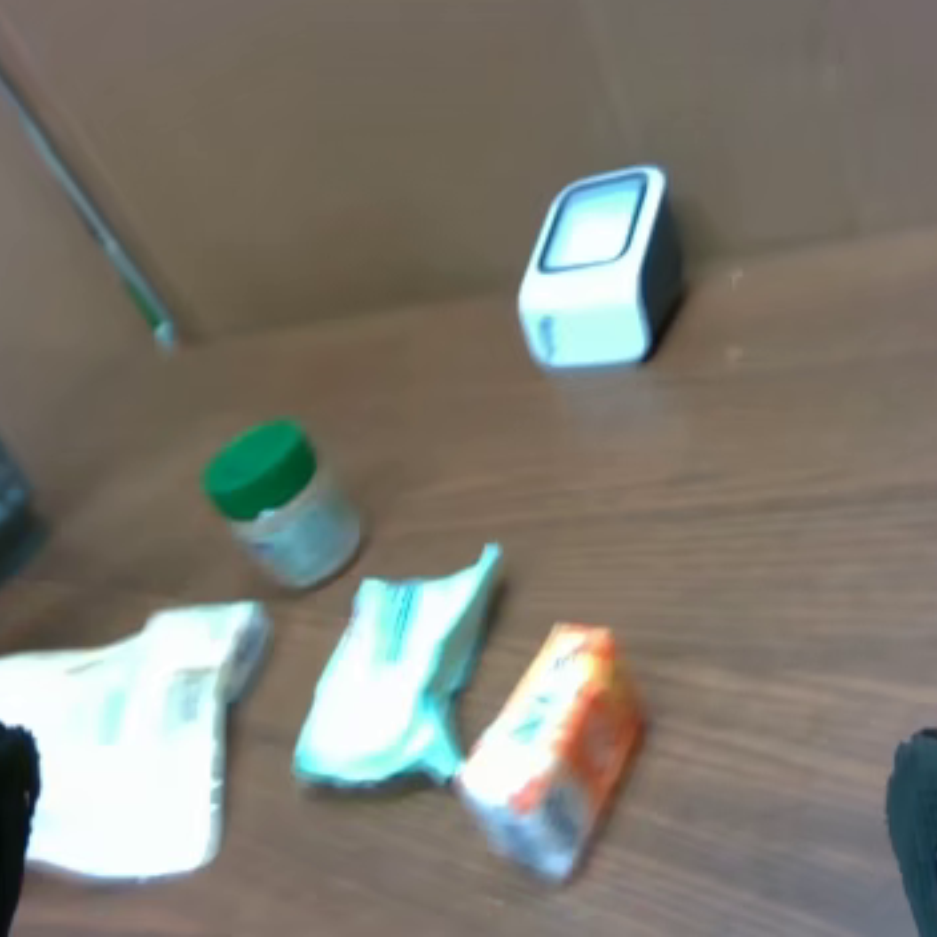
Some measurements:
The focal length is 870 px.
Q1. With two side-by-side cameras at this spot, which would have the bigger pixel offset between views: the orange packet at x=555, y=749 or the jar?
A1. the orange packet

Q2. From the camera's view, which way should the orange packet at x=555, y=749 not be slid if it is meant to get closer to the jar sideways: left or right?
A2. right

Q3. Does the orange packet at x=555, y=749 sit sideways between the jar and the image's left edge?
A3. no

Q4. Would the jar need a longer hook than the orange packet at x=555, y=749 to pull it in to the camera?
A4. yes

Q5. Treating the image as a 2D array with row 0 at the bottom, is the jar in a lower-numbered row than the orange packet at x=555, y=749?
A5. no

